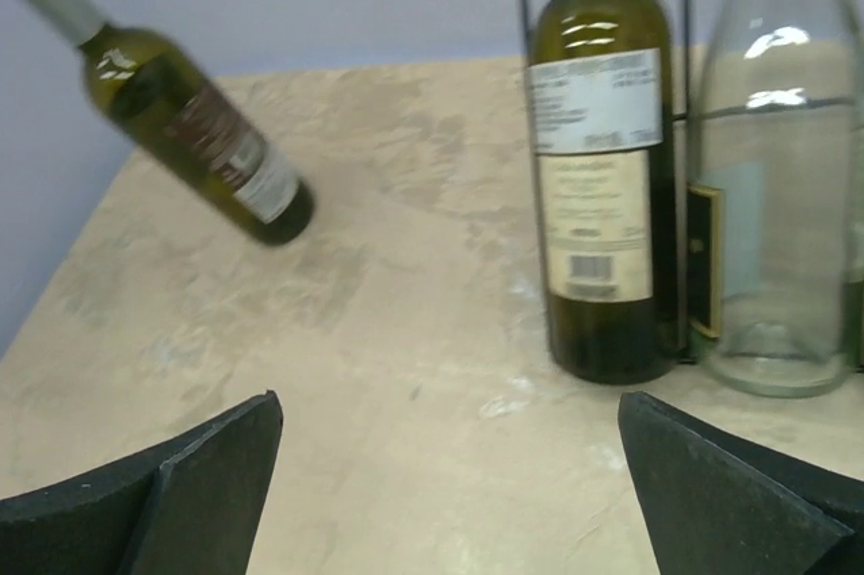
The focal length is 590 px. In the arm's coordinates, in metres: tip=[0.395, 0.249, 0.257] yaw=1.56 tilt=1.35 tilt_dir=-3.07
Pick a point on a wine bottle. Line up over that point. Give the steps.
Wine bottle: at (601, 37)
Where the gripper would land: (604, 541)
Error right in the picture ~ 0.057 m
Error up in the picture ~ 0.189 m
Picture right, in the arm's axes = (cos(yaw), sin(yaw)) = (cos(1.56), sin(1.56)) = (0.011, 1.000)
Picture up, in the arm's axes = (-sin(yaw), cos(yaw)) = (-1.000, 0.011)
Move = error right * picture right + error up * picture up = 0.057 * (0.011, 1.000) + 0.189 * (-1.000, 0.011) = (-0.188, 0.059) m
Target = tip + move = (0.395, 0.249) + (-0.188, 0.059) = (0.207, 0.308) m
Length of the move = sqrt((-0.188)**2 + 0.059**2) = 0.197 m
Already lined up (within 0.02 m)? 0.197 >= 0.02, so no
